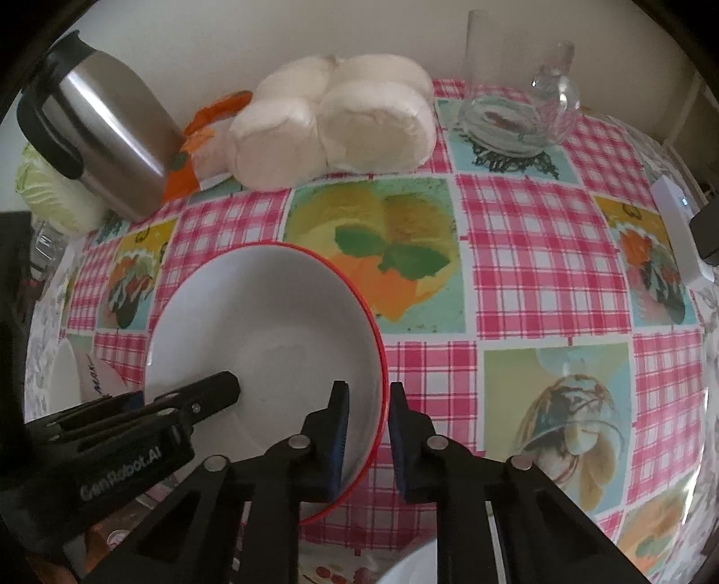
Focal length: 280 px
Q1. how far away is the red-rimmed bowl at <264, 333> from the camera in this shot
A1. Roughly 0.144 m

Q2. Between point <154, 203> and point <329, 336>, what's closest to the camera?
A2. Point <329, 336>

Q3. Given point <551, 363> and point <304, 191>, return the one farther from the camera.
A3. Point <304, 191>

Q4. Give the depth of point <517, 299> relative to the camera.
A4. Roughly 0.143 m

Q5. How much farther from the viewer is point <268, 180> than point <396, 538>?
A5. Roughly 0.061 m

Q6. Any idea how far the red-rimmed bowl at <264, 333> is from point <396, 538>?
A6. Roughly 0.139 m

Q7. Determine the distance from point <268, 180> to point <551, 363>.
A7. Roughly 0.224 m

